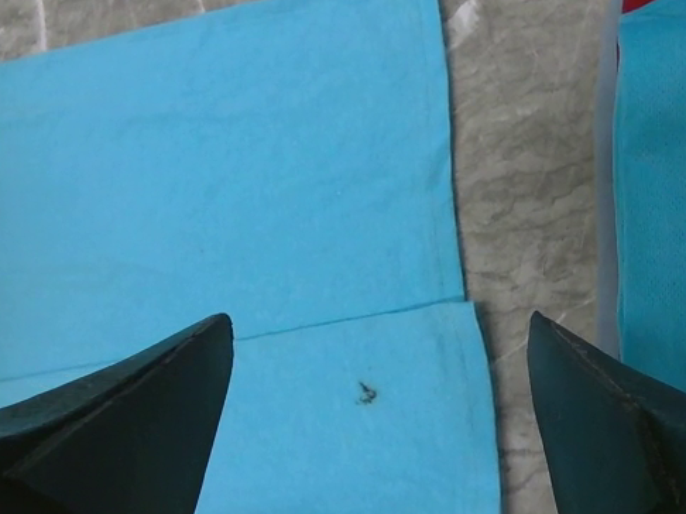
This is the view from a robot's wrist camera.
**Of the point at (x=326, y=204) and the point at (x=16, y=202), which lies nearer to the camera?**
point at (x=326, y=204)

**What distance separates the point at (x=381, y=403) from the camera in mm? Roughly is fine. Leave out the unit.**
297

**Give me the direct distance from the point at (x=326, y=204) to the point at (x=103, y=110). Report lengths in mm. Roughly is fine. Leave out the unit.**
157

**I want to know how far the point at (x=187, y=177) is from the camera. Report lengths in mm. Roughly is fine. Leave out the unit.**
336

